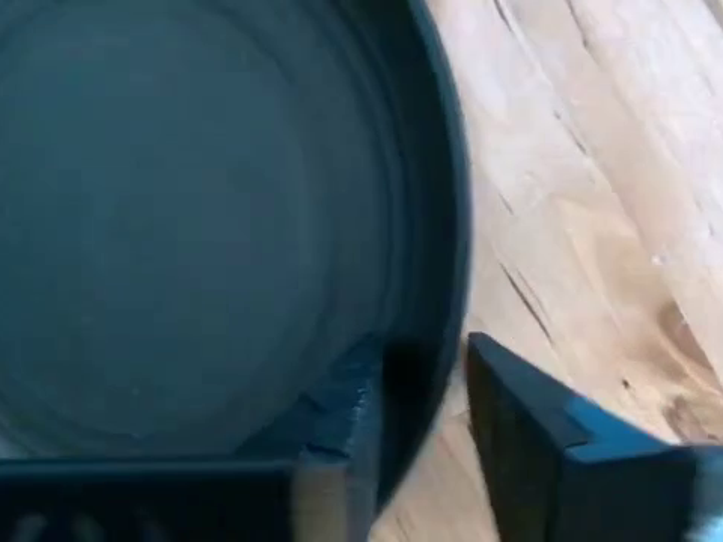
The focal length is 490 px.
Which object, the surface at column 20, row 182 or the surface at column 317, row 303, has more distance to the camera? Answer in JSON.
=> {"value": "surface at column 20, row 182"}
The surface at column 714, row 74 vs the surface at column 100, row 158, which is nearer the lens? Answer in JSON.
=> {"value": "surface at column 714, row 74"}
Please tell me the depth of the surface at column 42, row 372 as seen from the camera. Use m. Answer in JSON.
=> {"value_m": 0.142}
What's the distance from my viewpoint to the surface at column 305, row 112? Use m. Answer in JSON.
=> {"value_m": 0.121}
